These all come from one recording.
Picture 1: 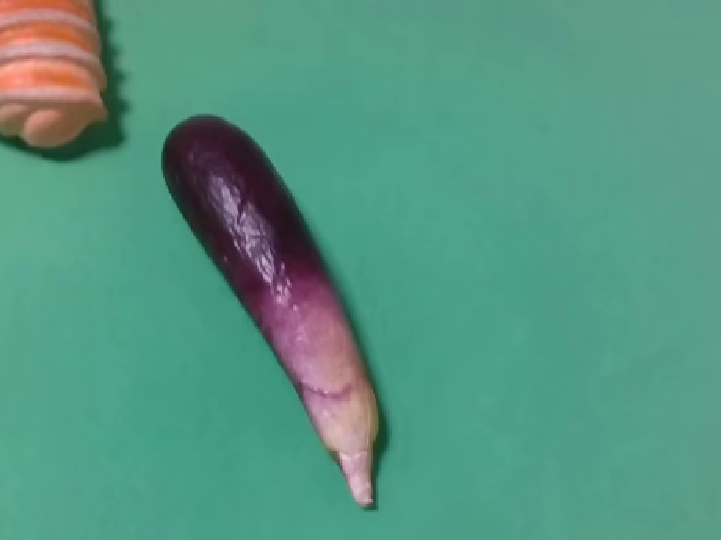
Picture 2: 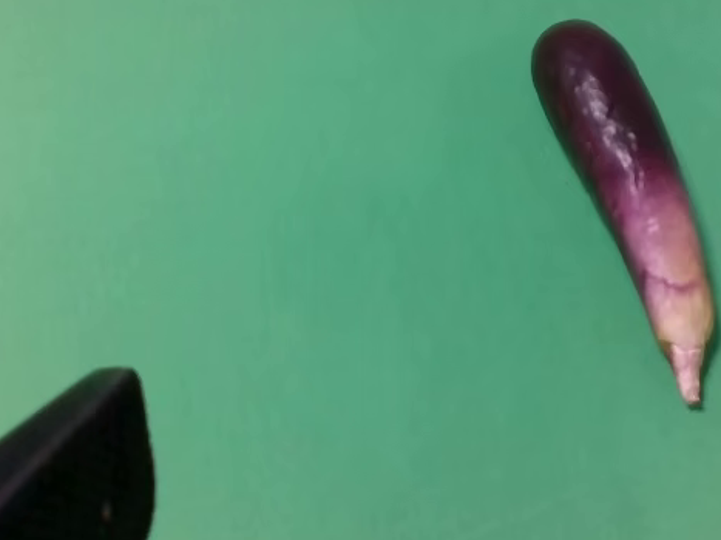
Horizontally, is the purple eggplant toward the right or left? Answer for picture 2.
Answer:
right
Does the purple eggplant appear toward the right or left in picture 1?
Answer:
left
